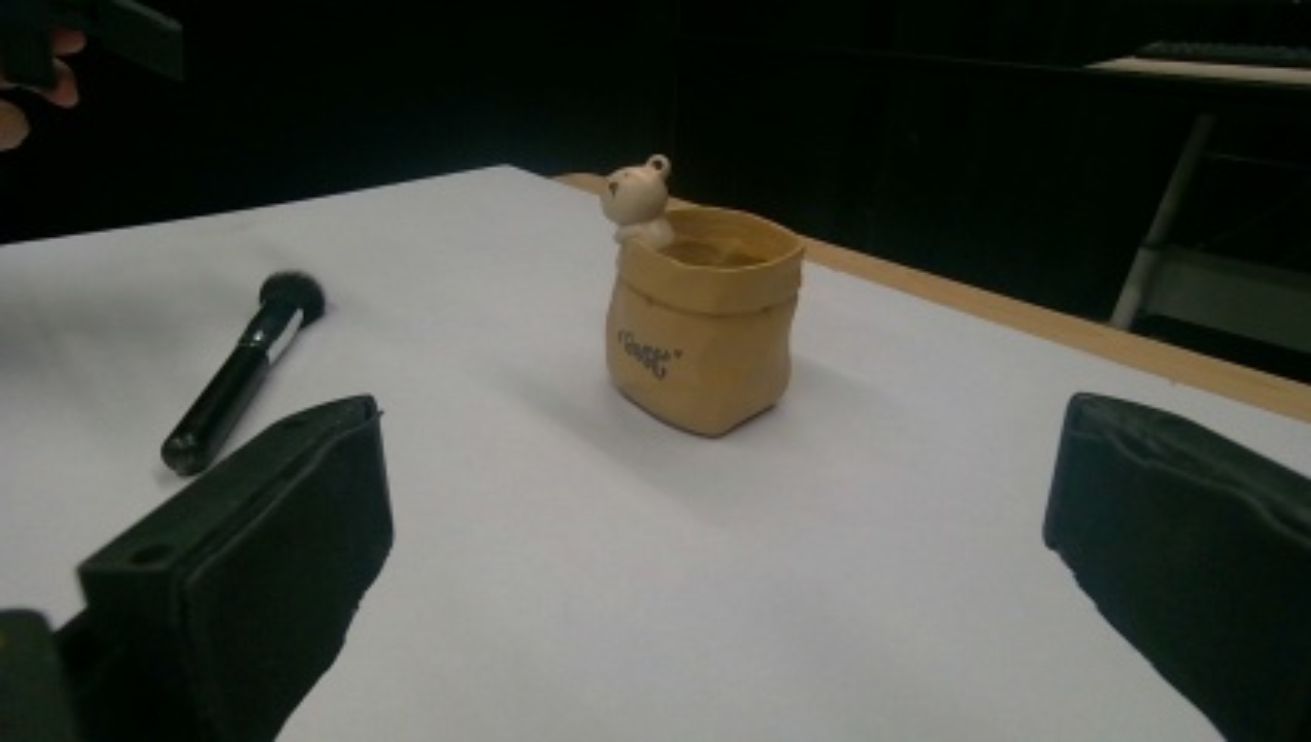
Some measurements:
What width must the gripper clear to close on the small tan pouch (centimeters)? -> 7.6
